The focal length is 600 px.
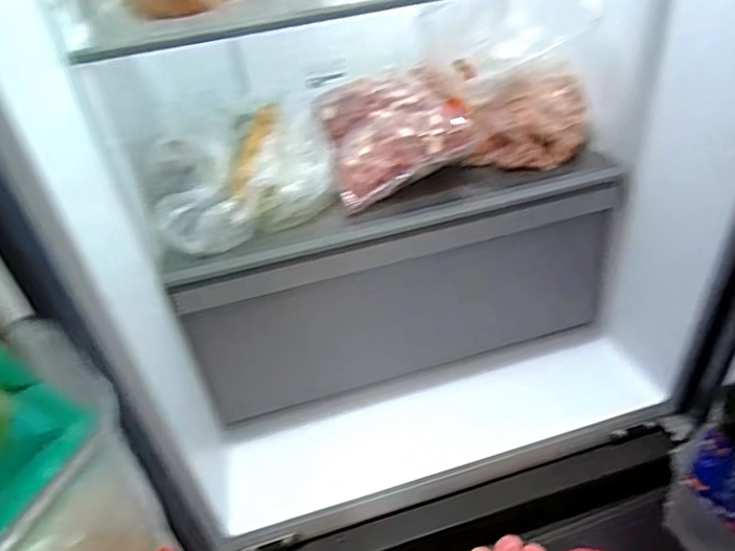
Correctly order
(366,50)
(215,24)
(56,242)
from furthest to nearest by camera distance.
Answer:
(366,50), (215,24), (56,242)

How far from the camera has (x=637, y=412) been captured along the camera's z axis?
27.50 inches

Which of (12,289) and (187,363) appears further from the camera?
(187,363)

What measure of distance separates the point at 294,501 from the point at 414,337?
27.3cm

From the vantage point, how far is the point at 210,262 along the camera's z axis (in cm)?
61.3

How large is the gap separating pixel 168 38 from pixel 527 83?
40.7 cm

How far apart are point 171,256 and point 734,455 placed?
53.3 centimetres

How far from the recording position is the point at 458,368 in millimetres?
840

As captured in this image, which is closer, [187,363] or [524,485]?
[187,363]

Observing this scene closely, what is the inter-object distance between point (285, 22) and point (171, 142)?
0.197 m

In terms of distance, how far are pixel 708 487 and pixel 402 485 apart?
34.9 cm

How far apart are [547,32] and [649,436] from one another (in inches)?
18.47

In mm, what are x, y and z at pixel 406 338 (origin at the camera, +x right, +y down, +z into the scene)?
(55, 89, 831)

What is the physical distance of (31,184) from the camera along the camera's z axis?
14.00 inches

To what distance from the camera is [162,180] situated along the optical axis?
648 mm

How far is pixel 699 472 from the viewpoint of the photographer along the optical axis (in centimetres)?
50.9

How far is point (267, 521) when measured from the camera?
2.259 feet

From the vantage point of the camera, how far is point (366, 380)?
0.818 m

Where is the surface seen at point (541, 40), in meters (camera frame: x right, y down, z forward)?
(0.178, -0.240, 0.625)

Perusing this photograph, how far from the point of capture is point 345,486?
74.6 cm

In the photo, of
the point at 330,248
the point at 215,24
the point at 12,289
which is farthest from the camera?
the point at 330,248

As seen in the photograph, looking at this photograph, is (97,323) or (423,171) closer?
(97,323)

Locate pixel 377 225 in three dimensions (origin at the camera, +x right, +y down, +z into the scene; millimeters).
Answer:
(13, -57, 693)
